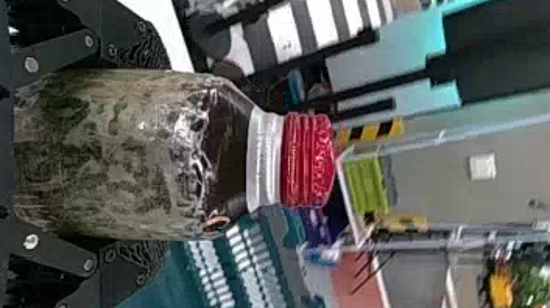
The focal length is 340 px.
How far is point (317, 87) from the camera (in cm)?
232.9
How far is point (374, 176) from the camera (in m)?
1.869
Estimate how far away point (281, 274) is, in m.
0.457
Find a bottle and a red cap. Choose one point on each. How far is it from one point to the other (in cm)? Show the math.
Bottle: pixel (155, 157), depth ~ 11.9 cm
Red cap: pixel (309, 157), depth ~ 14.1 cm
Difference in the image plane ~ 5.5 cm
Depth difference = 14.1 - 11.9 = 2.2 cm
Distance = sqrt(difference in the image plane**2 + depth difference**2) = sqrt(5.5**2 + 2.2**2) = 5.9 cm
